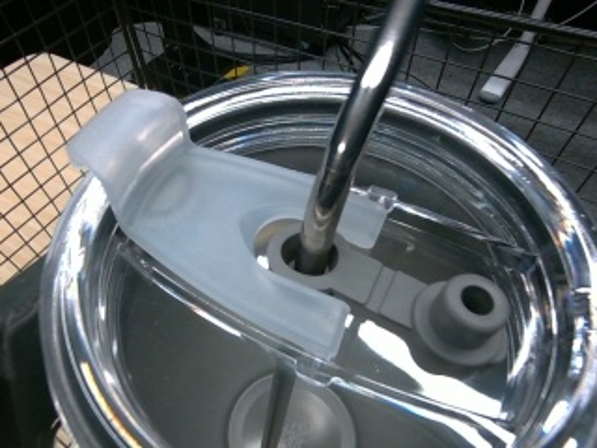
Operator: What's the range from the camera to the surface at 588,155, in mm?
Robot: 1235 mm
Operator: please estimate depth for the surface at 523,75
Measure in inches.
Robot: 58.1 in
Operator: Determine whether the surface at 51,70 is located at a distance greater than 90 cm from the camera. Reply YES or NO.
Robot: NO
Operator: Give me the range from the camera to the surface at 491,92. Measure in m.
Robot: 1.411 m
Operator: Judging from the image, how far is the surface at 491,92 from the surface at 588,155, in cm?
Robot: 35.8 cm
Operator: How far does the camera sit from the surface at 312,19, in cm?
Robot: 135.5 cm
